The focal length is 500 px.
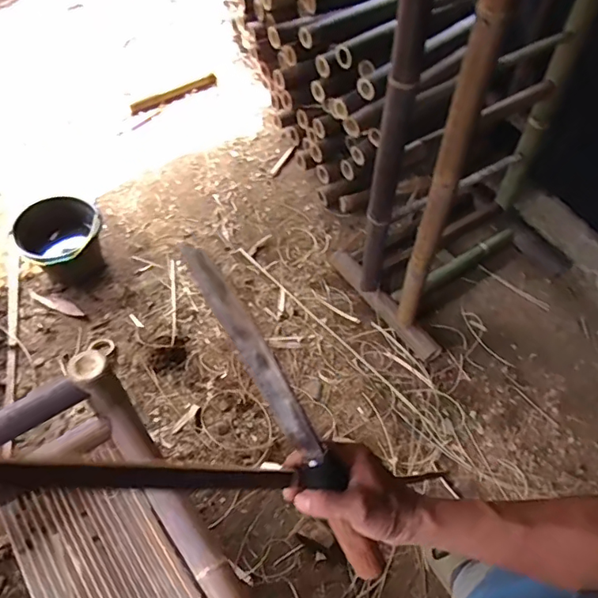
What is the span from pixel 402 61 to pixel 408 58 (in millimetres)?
17

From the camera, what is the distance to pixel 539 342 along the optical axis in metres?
1.673

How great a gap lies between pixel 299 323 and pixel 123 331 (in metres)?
0.571

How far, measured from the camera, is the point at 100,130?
2060 mm

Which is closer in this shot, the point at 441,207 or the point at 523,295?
the point at 441,207

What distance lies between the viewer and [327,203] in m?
1.932

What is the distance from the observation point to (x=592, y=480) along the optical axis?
54.59 inches

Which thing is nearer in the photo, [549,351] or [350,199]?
[549,351]

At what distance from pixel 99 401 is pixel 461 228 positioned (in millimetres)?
1413

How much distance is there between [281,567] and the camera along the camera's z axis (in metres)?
1.270

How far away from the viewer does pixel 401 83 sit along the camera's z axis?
3.468 ft

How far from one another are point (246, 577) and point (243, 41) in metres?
2.197

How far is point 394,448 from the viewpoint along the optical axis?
1447 millimetres

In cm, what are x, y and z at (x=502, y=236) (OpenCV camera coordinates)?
(73.6, -22.4, 180.0)

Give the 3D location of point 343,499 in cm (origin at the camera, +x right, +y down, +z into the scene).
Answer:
(3.7, 16.7, 41.8)

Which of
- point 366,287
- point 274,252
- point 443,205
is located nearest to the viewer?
point 443,205

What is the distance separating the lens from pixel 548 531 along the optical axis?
0.398m

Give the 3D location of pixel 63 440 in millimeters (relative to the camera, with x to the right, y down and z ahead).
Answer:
(-523, 314, 1127)

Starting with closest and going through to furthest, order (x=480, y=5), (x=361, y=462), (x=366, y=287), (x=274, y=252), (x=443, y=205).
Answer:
(x=361, y=462), (x=480, y=5), (x=443, y=205), (x=366, y=287), (x=274, y=252)

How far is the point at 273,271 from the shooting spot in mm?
1785

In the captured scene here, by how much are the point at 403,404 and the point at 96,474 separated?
0.871 m

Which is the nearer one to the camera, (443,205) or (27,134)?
(443,205)

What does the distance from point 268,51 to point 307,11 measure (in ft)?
0.671
